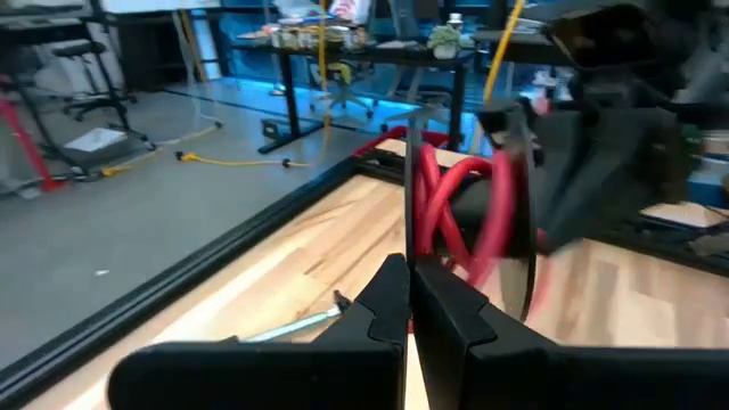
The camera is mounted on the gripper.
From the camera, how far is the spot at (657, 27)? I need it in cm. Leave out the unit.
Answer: 16.7
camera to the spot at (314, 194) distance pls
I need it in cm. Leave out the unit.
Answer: 63.0
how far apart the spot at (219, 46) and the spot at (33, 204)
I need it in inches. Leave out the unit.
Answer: 129.0
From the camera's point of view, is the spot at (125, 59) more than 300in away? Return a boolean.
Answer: false
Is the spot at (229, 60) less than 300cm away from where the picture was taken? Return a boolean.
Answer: false
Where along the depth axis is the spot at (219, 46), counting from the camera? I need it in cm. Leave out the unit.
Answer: 486.3
